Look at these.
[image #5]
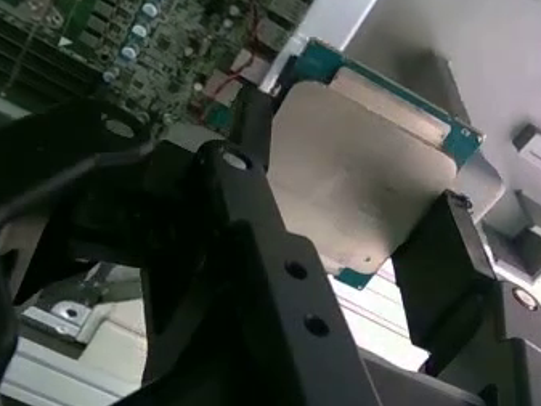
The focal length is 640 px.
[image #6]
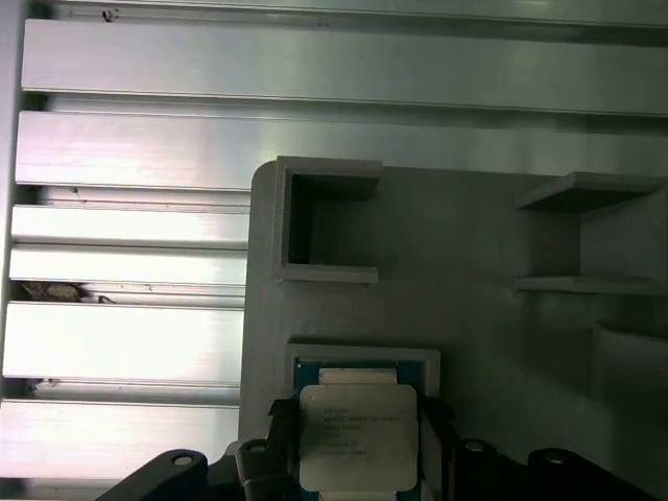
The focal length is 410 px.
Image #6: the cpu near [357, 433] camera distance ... 14.3 cm.
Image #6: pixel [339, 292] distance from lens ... 16.5 cm.
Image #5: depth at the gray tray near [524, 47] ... 36.3 cm.
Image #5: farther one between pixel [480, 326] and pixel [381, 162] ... Pixel [381, 162].
